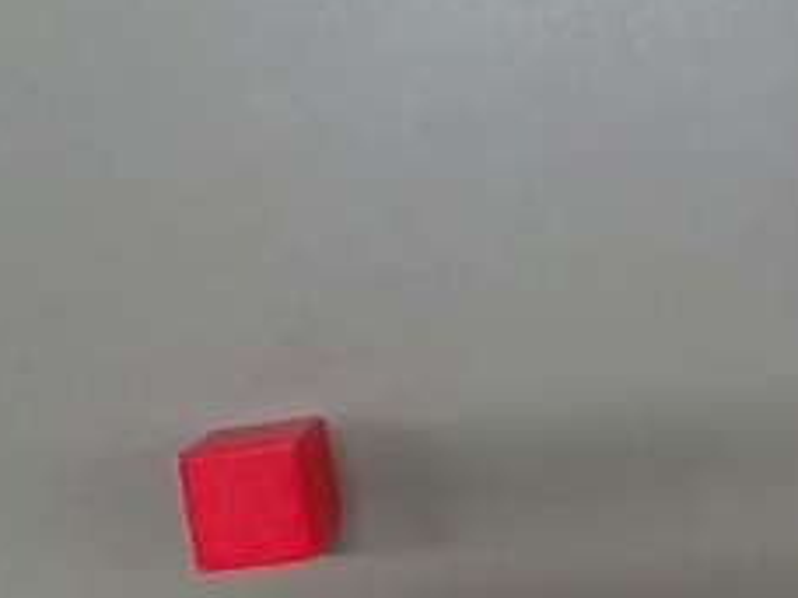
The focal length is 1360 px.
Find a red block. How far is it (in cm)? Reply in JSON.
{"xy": [257, 484], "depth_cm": 51.7}
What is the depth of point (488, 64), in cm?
54.5
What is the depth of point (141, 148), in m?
0.554
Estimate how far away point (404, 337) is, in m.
0.563
